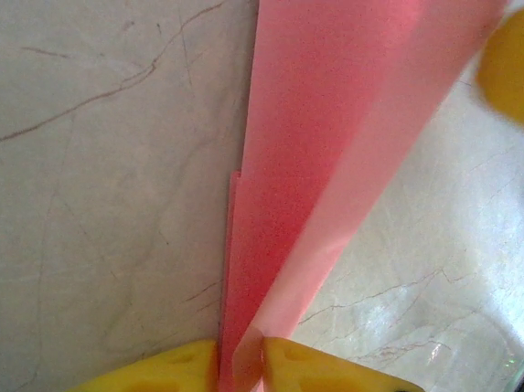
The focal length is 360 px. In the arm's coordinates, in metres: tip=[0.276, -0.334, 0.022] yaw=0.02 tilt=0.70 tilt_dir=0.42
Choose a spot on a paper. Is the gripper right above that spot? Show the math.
Paper: at (314, 137)
Where the gripper would land: (237, 355)
Gap right in the image ≈ 0.022 m
Gap up in the image ≈ 0.056 m
Image right, in the arm's axes = (cos(yaw), sin(yaw)) = (cos(0.02), sin(0.02)) = (1.000, 0.020)
Image up, in the arm's axes = (-sin(yaw), cos(yaw)) = (-0.020, 1.000)
Move = gap right · image right + gap up · image up = 0.022 · (1.000, 0.020) + 0.056 · (-0.020, 1.000) = (0.021, 0.056) m
New position = tip + move = (0.276, -0.334) + (0.021, 0.056) = (0.297, -0.278) m
Length of the move = √(0.021² + 0.056²) = 0.060 m
Lined up (within 0.02 m)? 0.060 ≥ 0.02, so no
